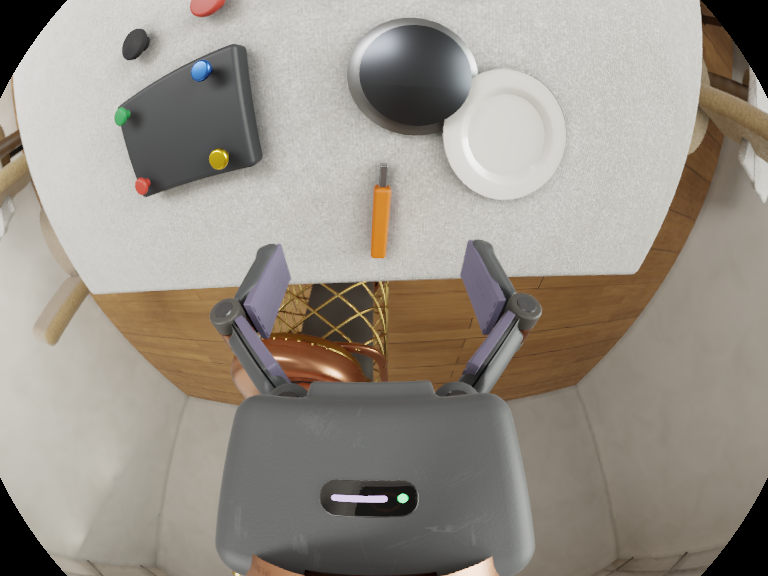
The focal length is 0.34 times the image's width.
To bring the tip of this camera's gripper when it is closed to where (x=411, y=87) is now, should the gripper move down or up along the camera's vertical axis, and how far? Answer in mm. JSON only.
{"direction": "up", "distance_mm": 188}

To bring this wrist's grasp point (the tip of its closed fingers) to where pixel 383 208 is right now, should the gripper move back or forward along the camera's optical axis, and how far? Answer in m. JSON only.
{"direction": "forward", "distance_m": 0.185}

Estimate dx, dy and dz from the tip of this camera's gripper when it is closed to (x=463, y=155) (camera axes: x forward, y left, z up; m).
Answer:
(0.144, -0.103, 0.147)

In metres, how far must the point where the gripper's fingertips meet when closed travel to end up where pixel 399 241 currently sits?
0.254

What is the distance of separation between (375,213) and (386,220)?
1.8 centimetres

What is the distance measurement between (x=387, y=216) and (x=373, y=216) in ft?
0.060

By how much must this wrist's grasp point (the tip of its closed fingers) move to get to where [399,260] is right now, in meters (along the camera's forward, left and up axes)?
(0.271, -0.030, 0.027)

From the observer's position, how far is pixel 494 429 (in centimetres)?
4.8

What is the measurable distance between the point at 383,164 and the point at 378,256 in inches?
5.28

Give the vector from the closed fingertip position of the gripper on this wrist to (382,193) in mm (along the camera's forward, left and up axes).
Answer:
(170, -3, 101)

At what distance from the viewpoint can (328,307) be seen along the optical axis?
0.997 m

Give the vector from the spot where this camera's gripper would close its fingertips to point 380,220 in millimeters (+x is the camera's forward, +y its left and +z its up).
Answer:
(197, 0, 73)

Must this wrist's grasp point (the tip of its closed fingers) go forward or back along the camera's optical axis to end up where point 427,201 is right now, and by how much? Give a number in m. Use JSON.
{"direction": "forward", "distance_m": 0.202}

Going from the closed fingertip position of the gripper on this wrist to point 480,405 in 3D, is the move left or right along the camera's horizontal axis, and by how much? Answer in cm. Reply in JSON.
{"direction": "right", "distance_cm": 2.7}

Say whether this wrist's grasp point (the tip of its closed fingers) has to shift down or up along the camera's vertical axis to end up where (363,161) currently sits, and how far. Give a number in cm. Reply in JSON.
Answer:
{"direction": "up", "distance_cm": 14.2}

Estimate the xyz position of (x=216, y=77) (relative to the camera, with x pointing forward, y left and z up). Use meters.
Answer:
(0.173, 0.185, 0.232)

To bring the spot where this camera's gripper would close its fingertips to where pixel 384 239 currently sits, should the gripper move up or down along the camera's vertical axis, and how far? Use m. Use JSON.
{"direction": "up", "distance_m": 0.051}

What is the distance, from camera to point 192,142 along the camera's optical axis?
221mm

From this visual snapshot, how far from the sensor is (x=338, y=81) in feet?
0.735

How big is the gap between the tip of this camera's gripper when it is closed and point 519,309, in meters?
0.077
